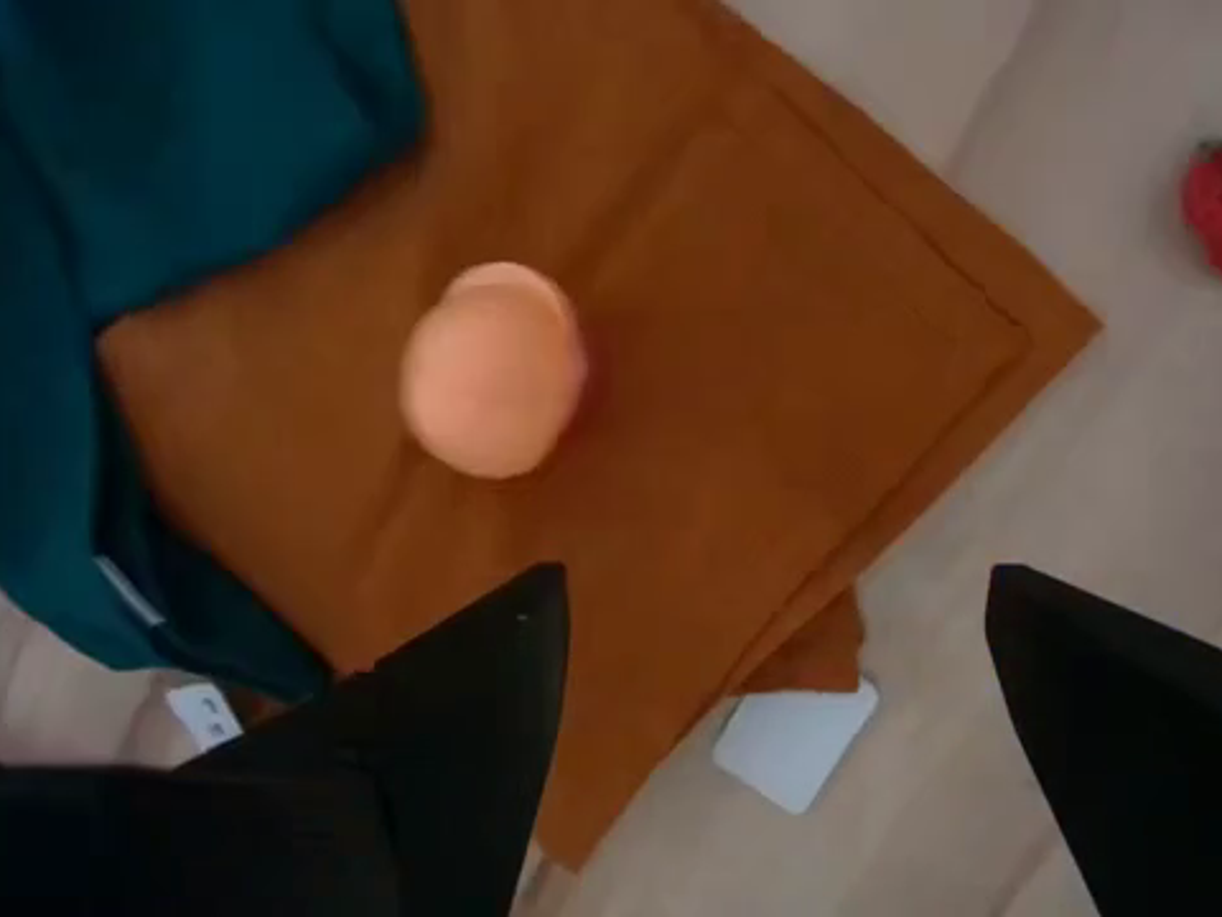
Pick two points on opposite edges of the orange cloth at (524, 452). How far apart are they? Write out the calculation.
Real size ≈ 22.8 cm
Endpoints: (337, 666), (839, 96)
Size in pixels = √((839 − 337)² + (666 − 96)²) = 760 px
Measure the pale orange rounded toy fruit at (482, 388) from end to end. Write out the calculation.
Real size ≈ 5.6 cm
Endpoints: (437, 457), (552, 283)
Size in pixels = √((552 − 437)² + (457 − 283)²) = 209 px
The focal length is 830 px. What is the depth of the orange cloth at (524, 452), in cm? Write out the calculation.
Distance = focal length × real size / size in pixels = 830 × 22.8 / 760 = 24.9 cm
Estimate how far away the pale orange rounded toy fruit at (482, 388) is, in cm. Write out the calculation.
Distance = focal length × real size / size in pixels = 830 × 5.6 / 209 = 22.2 cm
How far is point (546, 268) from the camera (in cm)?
24.8
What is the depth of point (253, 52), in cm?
24.0
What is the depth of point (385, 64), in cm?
24.3
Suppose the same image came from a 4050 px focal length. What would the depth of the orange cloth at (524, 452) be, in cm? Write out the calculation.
Distance = focal length × real size / size in pixels = 4050 × 22.8 / 760 = 121.5 cm
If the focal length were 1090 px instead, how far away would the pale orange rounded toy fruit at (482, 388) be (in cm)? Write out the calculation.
Distance = focal length × real size / size in pixels = 1090 × 5.6 / 209 = 29.2 cm
